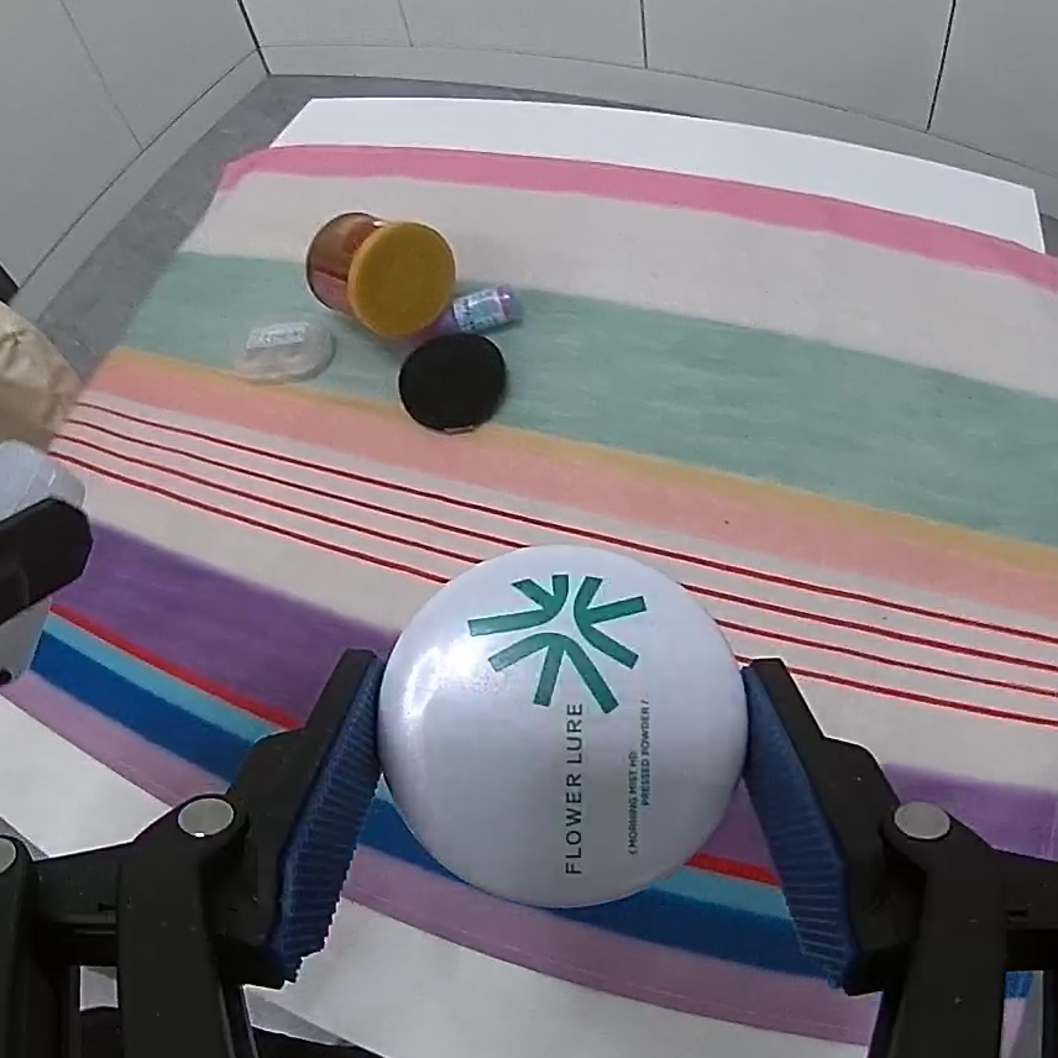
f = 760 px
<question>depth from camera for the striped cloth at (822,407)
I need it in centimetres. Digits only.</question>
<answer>34.0</answer>
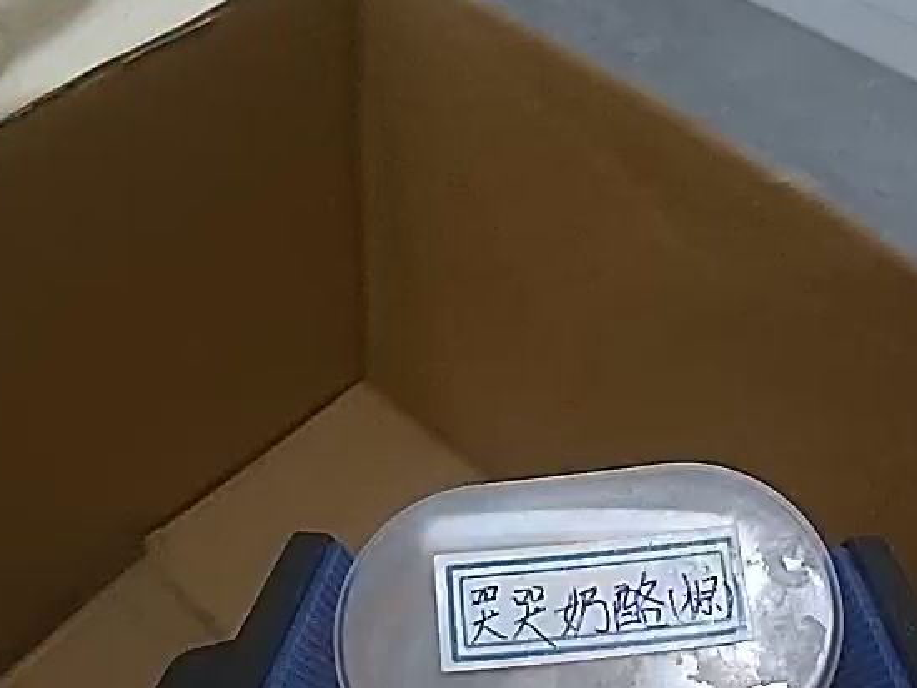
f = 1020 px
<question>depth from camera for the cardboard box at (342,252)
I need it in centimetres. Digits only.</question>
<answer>38.4</answer>
